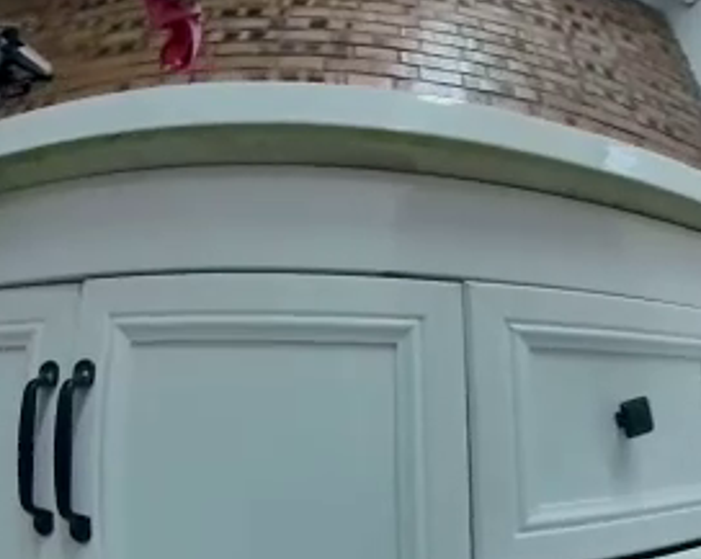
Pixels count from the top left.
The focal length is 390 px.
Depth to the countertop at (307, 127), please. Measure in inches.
11.6 in
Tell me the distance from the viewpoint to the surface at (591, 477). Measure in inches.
8.8 in
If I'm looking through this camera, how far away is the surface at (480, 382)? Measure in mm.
253 mm
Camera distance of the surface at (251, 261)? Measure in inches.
11.5 in
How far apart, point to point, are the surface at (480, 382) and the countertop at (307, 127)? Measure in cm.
22.2 cm
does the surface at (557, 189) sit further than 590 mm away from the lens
no
